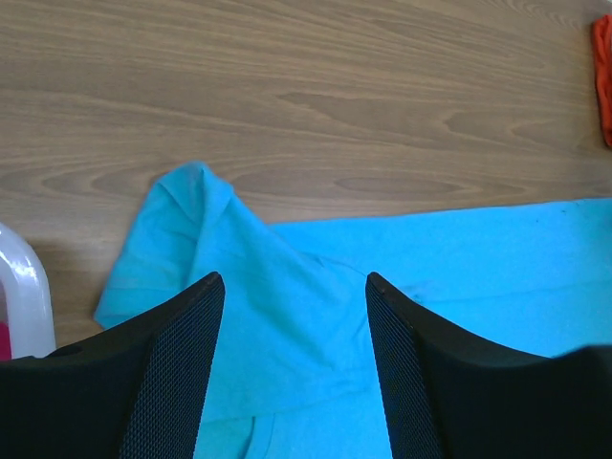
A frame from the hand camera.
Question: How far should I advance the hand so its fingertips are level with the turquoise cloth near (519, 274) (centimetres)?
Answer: Approx. 15.3 cm

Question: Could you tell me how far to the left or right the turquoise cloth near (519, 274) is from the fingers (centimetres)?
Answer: 24.6 cm to the right

